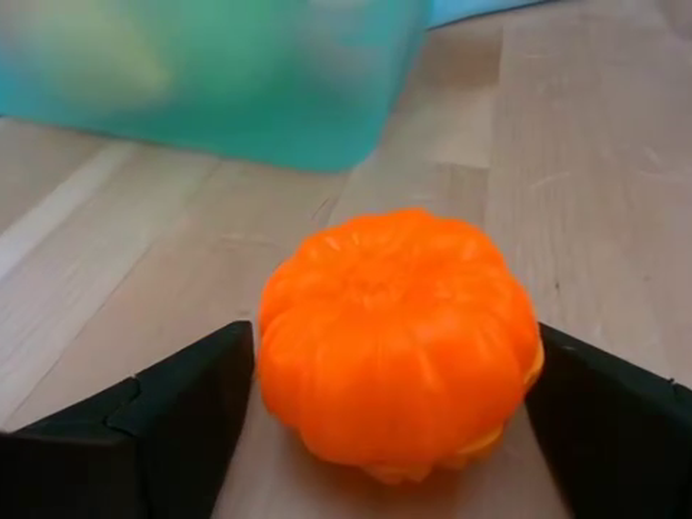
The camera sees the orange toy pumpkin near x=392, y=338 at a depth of 68 millimetres.
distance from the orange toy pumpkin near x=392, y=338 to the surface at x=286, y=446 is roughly 42 millimetres
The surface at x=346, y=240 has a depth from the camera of 84 millimetres.
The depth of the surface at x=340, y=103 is 142 millimetres.
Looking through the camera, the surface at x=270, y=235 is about 139 millimetres away.
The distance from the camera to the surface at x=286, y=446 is 95 millimetres.
